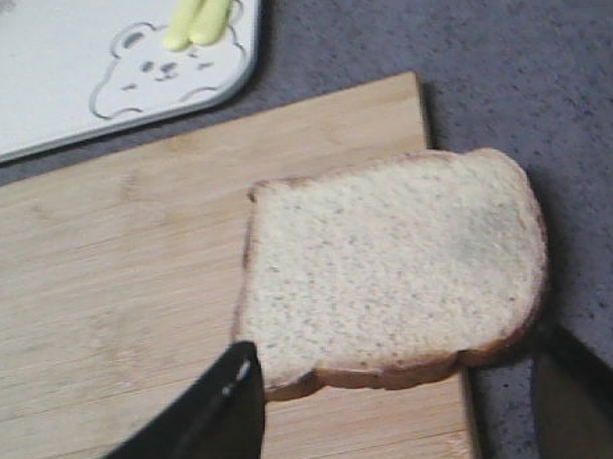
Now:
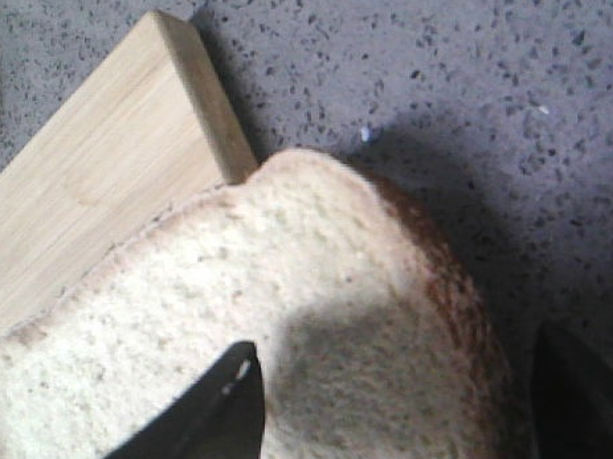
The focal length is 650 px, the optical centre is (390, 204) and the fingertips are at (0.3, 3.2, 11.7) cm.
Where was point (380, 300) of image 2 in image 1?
[511, 216]
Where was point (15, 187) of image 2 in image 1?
[284, 118]
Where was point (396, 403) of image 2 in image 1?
[505, 255]
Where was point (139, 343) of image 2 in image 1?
[373, 202]
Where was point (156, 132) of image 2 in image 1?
[395, 124]
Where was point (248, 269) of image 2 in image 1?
[448, 187]
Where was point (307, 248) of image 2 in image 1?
[483, 188]
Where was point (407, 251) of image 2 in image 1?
[532, 201]
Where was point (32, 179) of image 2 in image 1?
[299, 118]
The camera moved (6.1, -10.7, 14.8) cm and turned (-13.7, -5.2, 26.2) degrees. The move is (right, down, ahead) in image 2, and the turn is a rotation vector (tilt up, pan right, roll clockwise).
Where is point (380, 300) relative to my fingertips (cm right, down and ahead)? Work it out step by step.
Match in image 1: (511, 216)
Lens distortion: small
Corrected for the turn = (511, 216) rotated by (13.7, 5.2, -26.2) degrees = (533, -10)
Shift in y = -10 - 300 = -310 px
Pixels from centre = -10 - 204 = -214 px
Depth = (focal length × move down - pixels from centre × move ahead) / shift = (650 × (-10.7) - (-214) × 14.8) / (-310) = (-6955 - (-3167.2)) / (-310) = -3787.8 / (-310) = 12.2 cm
Right of the camera = (x - centre x) × depth / focal length = (380 - 390) × 12.2 / 650 = -0.2 cm
Down from the camera = (y - centre y) × depth / focal length = (300 - 204) × 12.2 / 650 = 1.8 cm
Offset = (right, down, depth) - fingertips = (-0.2, 1.8, 12.2) - (0.3, 3.2, 11.7) = (-0.5, -1.4, 0.5) cm
Is that point where the fingertips would close? maybe
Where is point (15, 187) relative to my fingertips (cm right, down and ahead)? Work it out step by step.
Match in image 1: (284, 118)
Lens distortion: small
Corrected for the turn = (284, 118) rotated by (13.7, 5.2, -26.2) degrees = (274, 5)
Shift in x = 274 - 15 = 259 px
Pixels from centre = 274 - 390 = -116 px
Depth = (focal length × move right - pixels from centre × move ahead) / shift = (650 × 6.1 - (-116) × 14.8) / 259 = (3965 - (-1716.8)) / 259 = 5681.8 / 259 = 21.9 cm
Right of the camera = (x - centre x) × depth / focal length = (15 - 390) × 21.9 / 650 = -12.6 cm
Down from the camera = (y - centre y) × depth / focal length = (187 - 204) × 21.9 / 650 = -0.6 cm
Offset = (right, down, depth) - fingertips = (-12.6, -0.6, 21.9) - (0.3, 3.2, 11.7) = (-12.9, -3.8, 10.2) cm
Is that point where the fingertips would close? no
